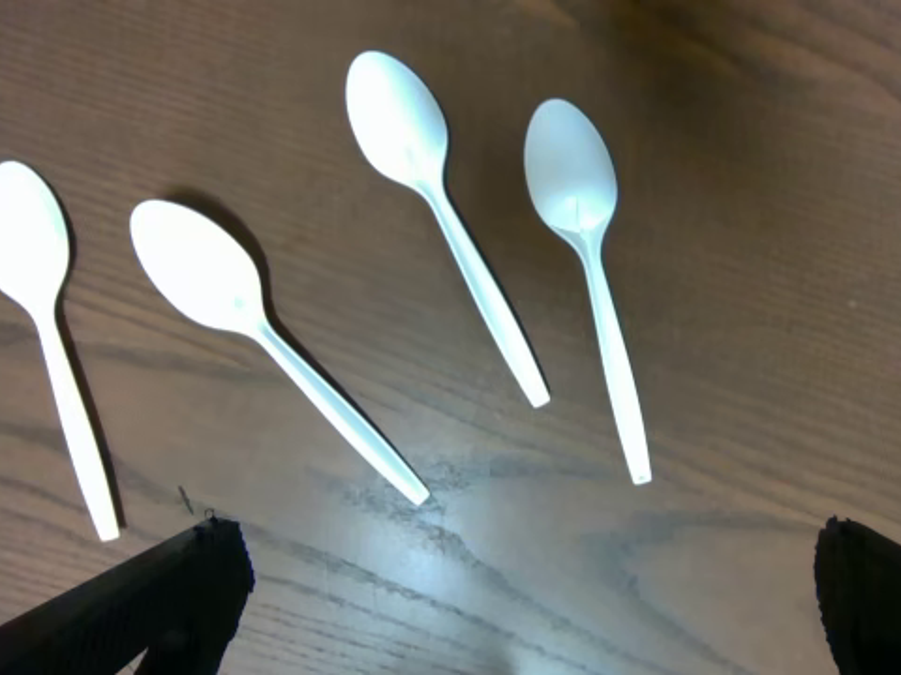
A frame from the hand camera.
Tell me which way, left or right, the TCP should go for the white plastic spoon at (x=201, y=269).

Left, judging by the image.

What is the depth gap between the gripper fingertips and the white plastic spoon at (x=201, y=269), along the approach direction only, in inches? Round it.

Roughly 7 in.

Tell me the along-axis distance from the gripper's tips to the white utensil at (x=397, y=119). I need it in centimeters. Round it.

Around 20 cm to go.

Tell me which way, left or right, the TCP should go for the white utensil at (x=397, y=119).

left

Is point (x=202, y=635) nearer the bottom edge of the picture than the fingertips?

Yes.

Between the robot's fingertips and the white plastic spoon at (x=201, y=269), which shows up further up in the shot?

In the shot, the white plastic spoon at (x=201, y=269) appears further up.

